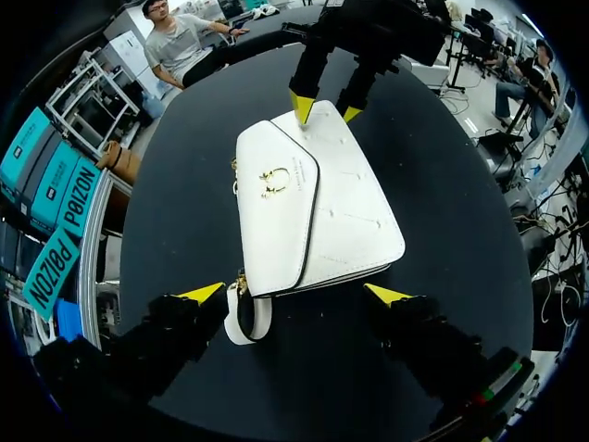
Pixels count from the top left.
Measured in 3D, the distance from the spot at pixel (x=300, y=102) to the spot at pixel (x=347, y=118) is 66 mm.
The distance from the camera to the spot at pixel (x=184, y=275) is 232 mm.
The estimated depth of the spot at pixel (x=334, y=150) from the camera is 180 mm.
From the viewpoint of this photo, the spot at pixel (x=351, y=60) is 337 mm away.
